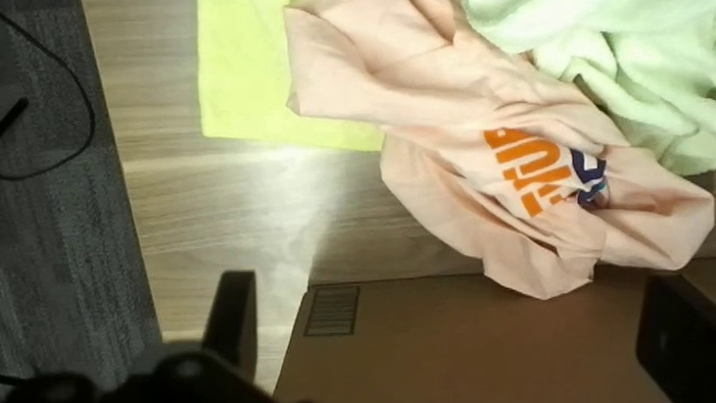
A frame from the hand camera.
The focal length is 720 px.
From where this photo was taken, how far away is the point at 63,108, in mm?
1341 millimeters
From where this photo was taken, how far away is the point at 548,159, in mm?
467 millimeters
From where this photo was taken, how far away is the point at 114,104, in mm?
572 millimeters
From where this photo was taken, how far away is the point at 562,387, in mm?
453 millimeters
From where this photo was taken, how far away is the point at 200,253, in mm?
615 millimeters
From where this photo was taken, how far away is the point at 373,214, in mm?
590 millimeters
